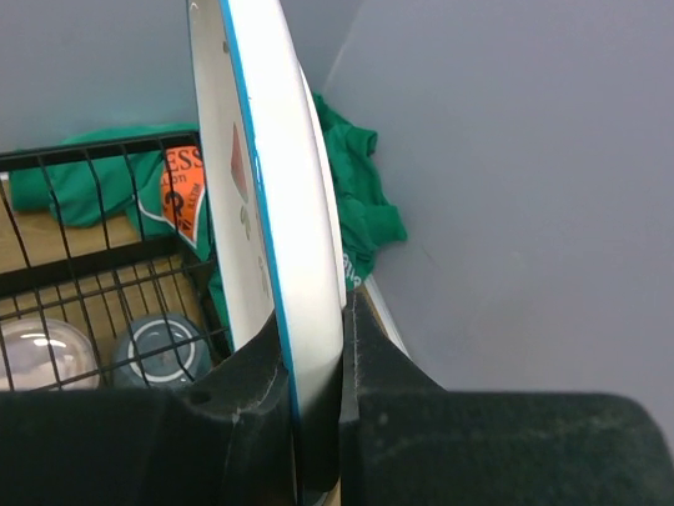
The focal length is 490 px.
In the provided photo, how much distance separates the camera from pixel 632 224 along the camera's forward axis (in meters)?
0.353

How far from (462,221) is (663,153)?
0.667ft

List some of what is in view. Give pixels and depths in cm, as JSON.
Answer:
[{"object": "white plate", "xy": [262, 161], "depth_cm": 9.1}, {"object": "wall", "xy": [543, 186], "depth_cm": 40.8}]

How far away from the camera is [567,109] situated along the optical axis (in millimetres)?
370

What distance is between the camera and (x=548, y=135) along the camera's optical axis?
0.389 m

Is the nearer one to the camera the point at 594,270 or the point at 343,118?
the point at 594,270

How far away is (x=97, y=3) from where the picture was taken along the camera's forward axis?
39.7 cm

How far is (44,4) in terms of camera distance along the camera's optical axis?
1.243 feet

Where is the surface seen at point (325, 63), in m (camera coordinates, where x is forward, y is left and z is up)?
(0.598, 0.015, 0.235)

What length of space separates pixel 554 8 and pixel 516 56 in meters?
0.047

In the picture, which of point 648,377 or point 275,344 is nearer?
point 275,344

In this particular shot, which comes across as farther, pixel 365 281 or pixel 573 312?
pixel 365 281

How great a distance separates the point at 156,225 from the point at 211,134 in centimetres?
28.2

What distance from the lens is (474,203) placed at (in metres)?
0.477

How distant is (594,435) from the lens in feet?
0.107

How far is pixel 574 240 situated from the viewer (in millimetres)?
397

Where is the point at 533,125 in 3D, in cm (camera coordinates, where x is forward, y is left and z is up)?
(39.9, -16.3, 10.6)

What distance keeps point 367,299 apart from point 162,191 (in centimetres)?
27.9
